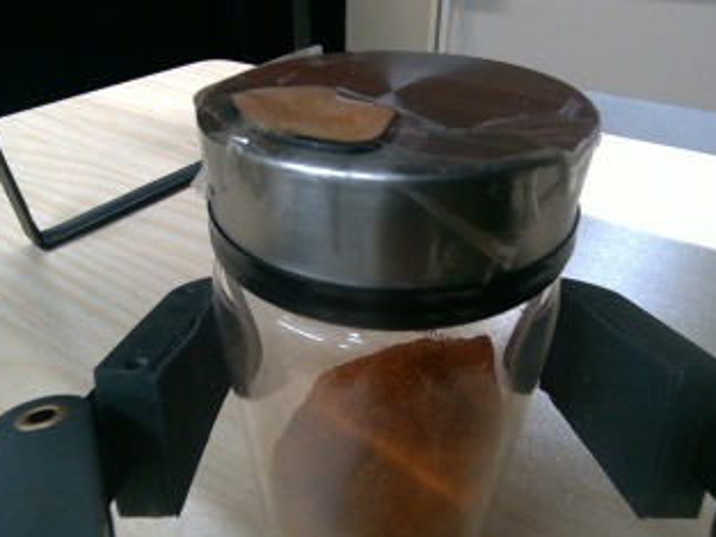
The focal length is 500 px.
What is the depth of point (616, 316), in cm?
8.6
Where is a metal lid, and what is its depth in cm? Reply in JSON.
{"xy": [431, 209], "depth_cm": 5.8}
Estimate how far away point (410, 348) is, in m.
0.068
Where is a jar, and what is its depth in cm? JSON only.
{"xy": [394, 225], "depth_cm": 5.9}
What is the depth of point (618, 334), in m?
0.082
